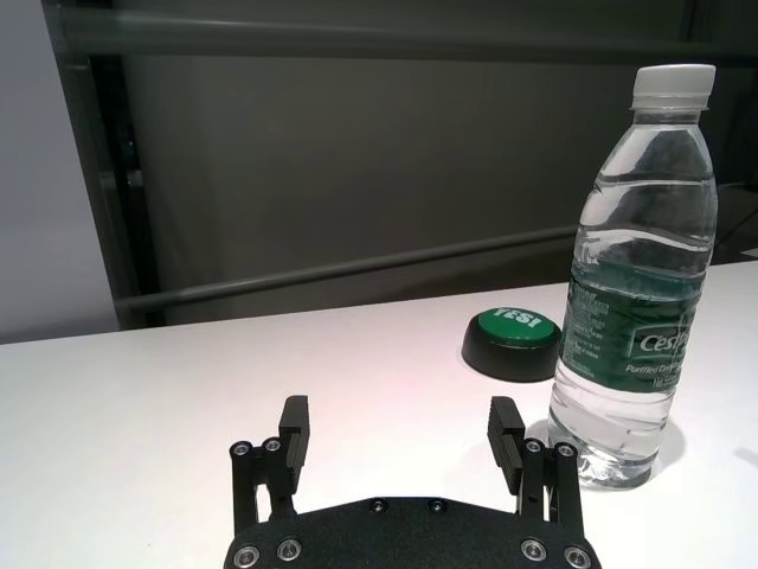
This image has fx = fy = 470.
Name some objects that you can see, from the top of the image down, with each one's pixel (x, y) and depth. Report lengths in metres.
clear plastic water bottle: [643, 245]; 0.221 m
green and black button: [518, 345]; 0.375 m

